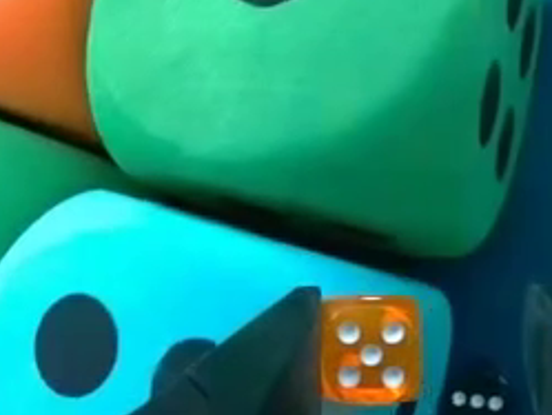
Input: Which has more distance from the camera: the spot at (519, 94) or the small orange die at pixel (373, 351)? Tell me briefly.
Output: The spot at (519, 94) is deeper.
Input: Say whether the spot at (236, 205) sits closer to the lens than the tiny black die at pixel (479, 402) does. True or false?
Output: true
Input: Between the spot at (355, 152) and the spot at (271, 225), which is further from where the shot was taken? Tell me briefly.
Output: The spot at (271, 225) is deeper.
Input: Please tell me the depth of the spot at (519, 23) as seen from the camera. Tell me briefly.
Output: Maybe 14.2 centimeters.
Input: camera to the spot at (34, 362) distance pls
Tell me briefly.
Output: It's 13.1 centimeters away.
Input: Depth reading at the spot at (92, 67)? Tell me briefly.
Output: Estimated at 14.3 centimeters.
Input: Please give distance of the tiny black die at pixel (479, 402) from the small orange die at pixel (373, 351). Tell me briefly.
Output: Estimated: 8.5 centimeters.
